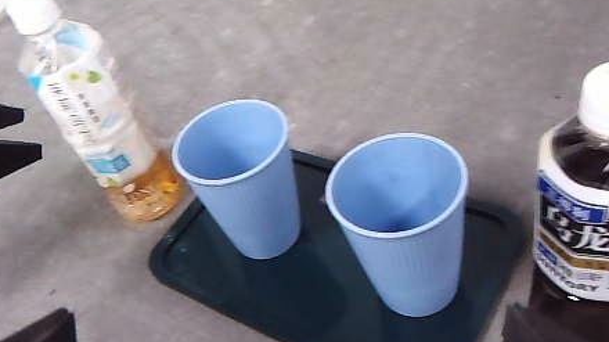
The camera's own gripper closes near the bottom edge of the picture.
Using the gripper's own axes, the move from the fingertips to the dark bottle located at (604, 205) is 0.13 m right, 0.03 m down and 0.13 m forward.
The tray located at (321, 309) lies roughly 0.33 m from the fingertips.
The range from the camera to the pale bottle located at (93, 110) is 0.45 m.
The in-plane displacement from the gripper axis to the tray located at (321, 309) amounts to 0.02 m right and 0.18 m down.
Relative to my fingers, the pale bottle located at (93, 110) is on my left.
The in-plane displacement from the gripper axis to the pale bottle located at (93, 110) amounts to 0.14 m left and 0.05 m down.
